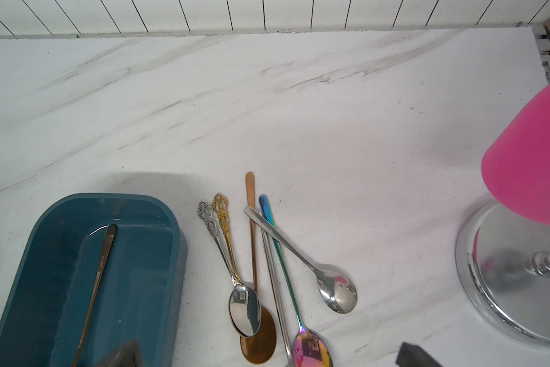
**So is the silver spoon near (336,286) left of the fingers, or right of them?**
Right

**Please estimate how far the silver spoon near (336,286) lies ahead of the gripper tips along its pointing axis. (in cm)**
~17.5 cm

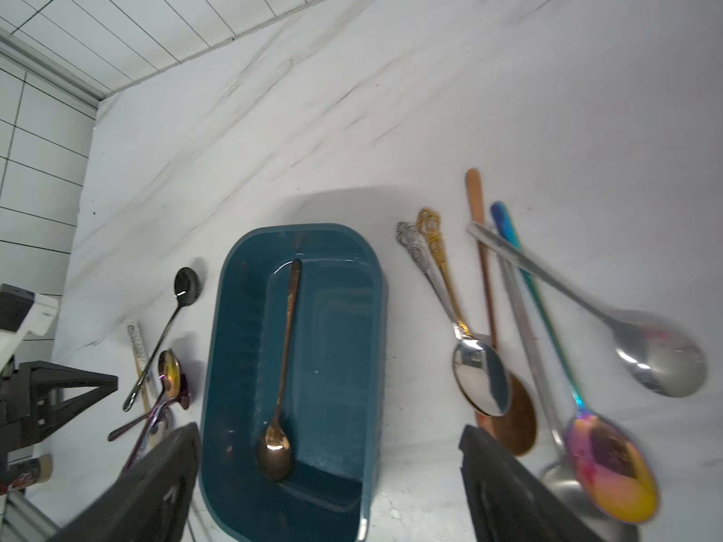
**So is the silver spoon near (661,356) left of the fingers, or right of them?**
Right

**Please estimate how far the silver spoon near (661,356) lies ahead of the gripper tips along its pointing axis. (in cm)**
~9.1 cm

